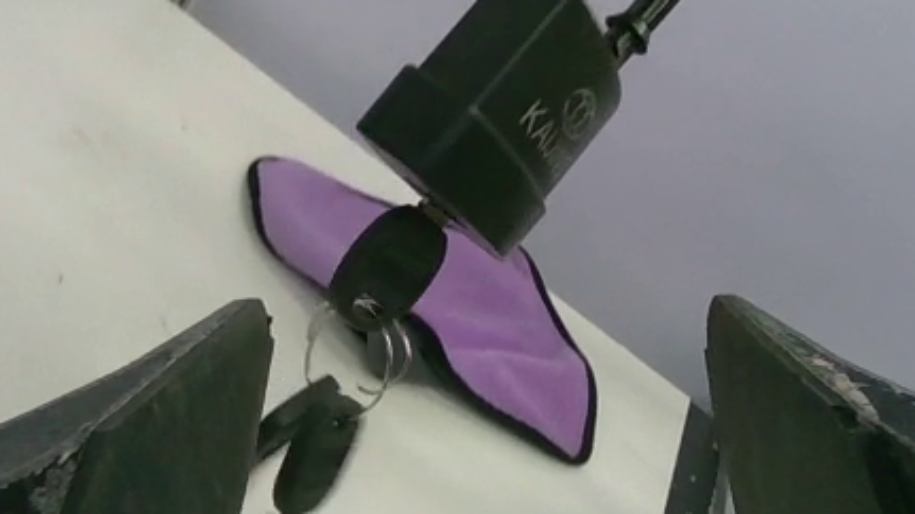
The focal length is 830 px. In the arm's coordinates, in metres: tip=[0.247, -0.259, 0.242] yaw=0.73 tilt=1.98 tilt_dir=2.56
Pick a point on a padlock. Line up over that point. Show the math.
Padlock: pixel (482, 124)
Where the gripper would land: below the image
Error right in the image ≈ -0.016 m
Error up in the image ≈ 0.013 m
Image right, in the arm's axes = (cos(yaw), sin(yaw)) = (cos(0.73), sin(0.73)) = (0.745, 0.667)
Image up, in the arm's axes = (-sin(yaw), cos(yaw)) = (-0.667, 0.745)
Move = error right × image right + error up × image up = -0.016 × (0.745, 0.667) + 0.013 × (-0.667, 0.745) = (-0.021, -0.001) m
Target = tip + move = (0.247, -0.259) + (-0.021, -0.001) = (0.226, -0.260) m
Distance to move = √((-0.021)² + (-0.001)²) = 0.021 m
Lined up already (within 0.02 m)? 0.021 ≥ 0.02, so no
